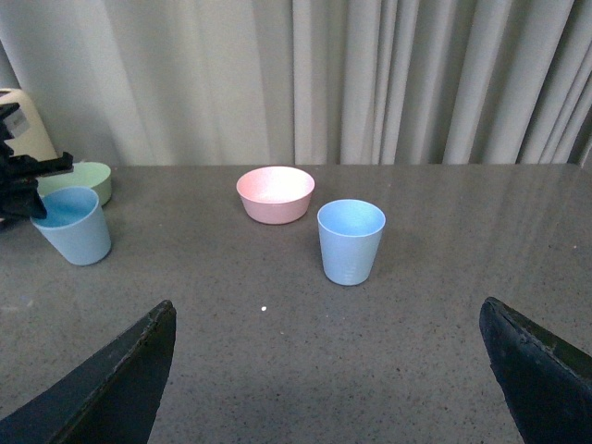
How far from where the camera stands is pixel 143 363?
0.080 m

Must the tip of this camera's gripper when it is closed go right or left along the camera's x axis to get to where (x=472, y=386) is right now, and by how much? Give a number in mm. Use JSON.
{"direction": "right", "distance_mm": 153}

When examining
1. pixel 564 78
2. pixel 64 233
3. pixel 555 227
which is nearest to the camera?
pixel 64 233

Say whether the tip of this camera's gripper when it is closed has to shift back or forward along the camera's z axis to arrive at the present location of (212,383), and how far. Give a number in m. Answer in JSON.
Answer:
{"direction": "forward", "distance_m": 0.237}

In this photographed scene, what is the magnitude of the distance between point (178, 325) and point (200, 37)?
1.570ft

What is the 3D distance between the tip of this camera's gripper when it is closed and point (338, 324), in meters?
0.310

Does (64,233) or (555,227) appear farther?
(555,227)

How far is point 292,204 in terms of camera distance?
1.761 feet

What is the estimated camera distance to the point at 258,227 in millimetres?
558

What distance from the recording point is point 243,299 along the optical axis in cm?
42.9

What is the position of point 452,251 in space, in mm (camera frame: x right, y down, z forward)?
(215, 34, 504)

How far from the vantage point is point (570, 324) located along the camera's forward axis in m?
0.394

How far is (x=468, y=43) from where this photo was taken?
62.5 cm

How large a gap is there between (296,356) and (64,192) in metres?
0.369

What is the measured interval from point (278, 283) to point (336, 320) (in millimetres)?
88

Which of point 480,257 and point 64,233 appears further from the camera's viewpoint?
point 480,257

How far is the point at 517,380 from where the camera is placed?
85 mm

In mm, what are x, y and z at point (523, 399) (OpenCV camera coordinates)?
(52, 40, 84)

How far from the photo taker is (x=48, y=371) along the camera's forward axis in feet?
1.147

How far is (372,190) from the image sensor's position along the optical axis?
65.5 cm

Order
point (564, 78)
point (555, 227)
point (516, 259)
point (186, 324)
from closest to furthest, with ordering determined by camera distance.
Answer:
1. point (186, 324)
2. point (516, 259)
3. point (555, 227)
4. point (564, 78)

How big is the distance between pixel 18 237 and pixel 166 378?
0.587m

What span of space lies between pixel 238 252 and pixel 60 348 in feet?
0.744

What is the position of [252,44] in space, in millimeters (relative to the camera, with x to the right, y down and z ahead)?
(-71, -299, 604)

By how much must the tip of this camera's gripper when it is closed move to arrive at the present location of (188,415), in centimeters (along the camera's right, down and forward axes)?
(-10.0, 14.0, 21.2)

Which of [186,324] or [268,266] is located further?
[268,266]

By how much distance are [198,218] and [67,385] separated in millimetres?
526
